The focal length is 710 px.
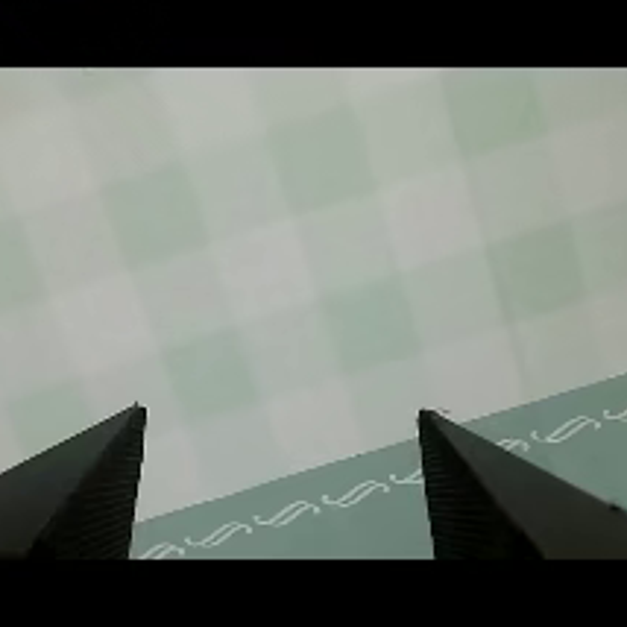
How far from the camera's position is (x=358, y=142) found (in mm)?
304

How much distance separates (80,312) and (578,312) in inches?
8.86

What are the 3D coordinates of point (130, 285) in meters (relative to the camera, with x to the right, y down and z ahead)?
(-0.082, -0.013, 0.314)

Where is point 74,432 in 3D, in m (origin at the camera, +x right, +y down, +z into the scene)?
(-0.112, 0.056, 0.326)

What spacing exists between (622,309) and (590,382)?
36 mm

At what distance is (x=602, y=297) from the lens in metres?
0.321

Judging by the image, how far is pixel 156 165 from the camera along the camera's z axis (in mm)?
304

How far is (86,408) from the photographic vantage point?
1.063 ft

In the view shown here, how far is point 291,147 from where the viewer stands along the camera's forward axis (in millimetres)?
304

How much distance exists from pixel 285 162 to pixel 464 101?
0.080 metres

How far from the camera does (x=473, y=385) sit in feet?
1.073

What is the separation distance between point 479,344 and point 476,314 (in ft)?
0.045

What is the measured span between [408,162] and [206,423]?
149 millimetres

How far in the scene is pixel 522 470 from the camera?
94mm

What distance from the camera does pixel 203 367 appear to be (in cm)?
32.2

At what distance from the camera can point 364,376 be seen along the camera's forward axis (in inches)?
12.78

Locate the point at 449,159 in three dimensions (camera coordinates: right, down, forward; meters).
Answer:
(0.059, -0.066, 0.307)

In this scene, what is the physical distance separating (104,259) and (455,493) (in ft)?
0.797
